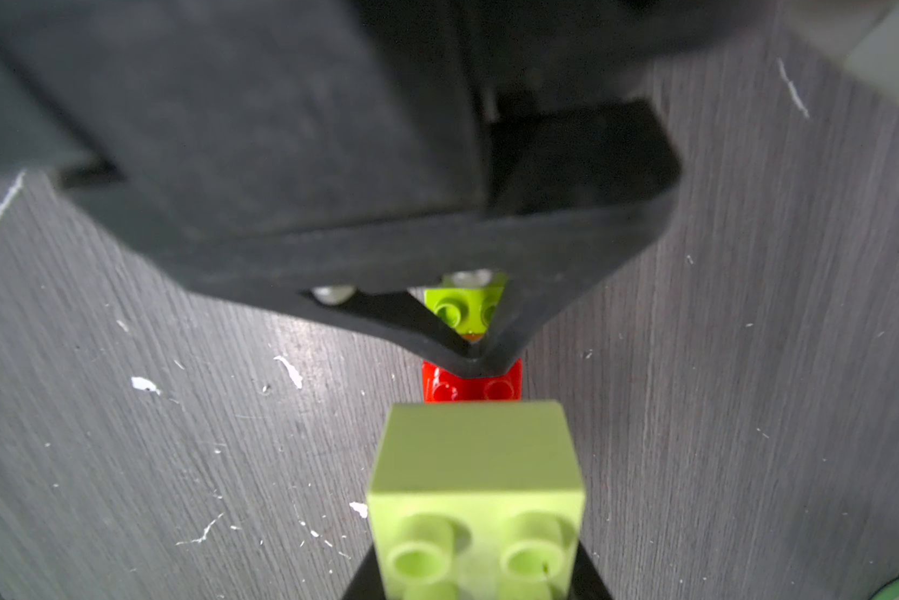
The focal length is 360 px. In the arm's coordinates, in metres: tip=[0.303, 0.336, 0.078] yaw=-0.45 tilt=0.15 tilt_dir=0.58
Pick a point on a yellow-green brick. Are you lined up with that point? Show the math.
Yellow-green brick: at (475, 500)
Spot straight below the gripper: (477, 381)
Gap right in the picture ~ -0.005 m
Gap up in the picture ~ 0.038 m (measured in the arm's xy plane; from this camera angle, the point appears below the landing spot)
Picture right, in the arm's axes = (cos(yaw), sin(yaw)) = (cos(-0.45), sin(-0.45)) = (0.900, -0.435)
Picture up, in the arm's axes = (-sin(yaw), cos(yaw)) = (0.435, 0.900)
Move = gap right * picture right + gap up * picture up = -0.005 * (0.900, -0.435) + 0.038 * (0.435, 0.900) = (0.012, 0.036) m
Target = tip + move = (0.303, 0.336) + (0.012, 0.036) = (0.315, 0.372) m
Length of the move = sqrt(0.012**2 + 0.036**2) = 0.038 m
Lined up (within 0.02 m)? 0.038 >= 0.02, so no
